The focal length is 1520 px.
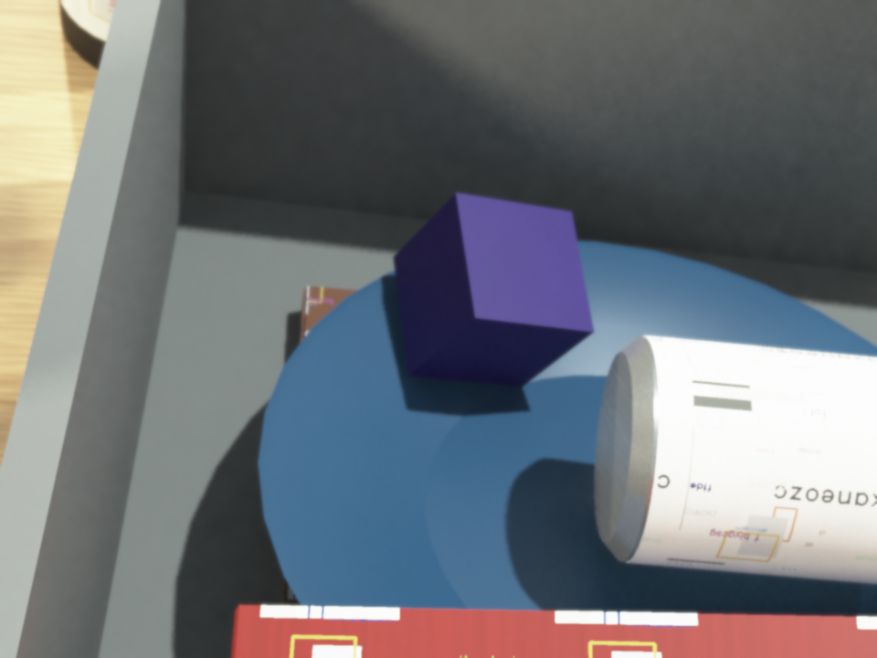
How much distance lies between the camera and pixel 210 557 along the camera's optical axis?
395 mm

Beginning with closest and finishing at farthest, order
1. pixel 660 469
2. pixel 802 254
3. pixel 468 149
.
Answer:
pixel 660 469 → pixel 468 149 → pixel 802 254

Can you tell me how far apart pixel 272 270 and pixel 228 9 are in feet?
0.270

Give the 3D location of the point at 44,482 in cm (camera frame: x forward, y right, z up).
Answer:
(26.9, -7.0, -2.7)

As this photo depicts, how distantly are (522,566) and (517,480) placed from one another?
0.094 ft

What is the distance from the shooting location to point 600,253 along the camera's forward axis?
0.447 m

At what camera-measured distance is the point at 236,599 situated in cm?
38.9

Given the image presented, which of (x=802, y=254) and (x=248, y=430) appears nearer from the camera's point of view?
(x=248, y=430)

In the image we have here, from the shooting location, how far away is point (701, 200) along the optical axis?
1.522 feet

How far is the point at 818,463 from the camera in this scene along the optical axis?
1.090ft

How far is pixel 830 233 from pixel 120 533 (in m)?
0.236

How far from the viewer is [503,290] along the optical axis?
381mm

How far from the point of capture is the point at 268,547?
0.399m

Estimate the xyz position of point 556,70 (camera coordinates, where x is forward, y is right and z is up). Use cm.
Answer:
(42.4, 3.3, 7.2)

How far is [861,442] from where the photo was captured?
1.095ft

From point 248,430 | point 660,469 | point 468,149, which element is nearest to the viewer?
point 660,469

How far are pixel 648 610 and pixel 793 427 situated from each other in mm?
62

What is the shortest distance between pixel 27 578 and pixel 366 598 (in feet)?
0.326

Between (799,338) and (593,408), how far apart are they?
0.068 m

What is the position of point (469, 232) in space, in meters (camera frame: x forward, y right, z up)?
(0.384, 0.008, 0.024)

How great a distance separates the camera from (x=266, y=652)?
0.278 m

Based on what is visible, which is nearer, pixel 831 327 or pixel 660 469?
pixel 660 469
